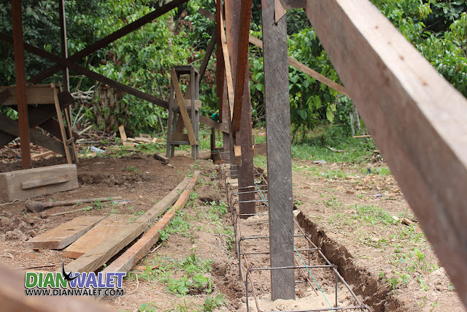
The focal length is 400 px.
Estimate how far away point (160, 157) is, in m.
8.043
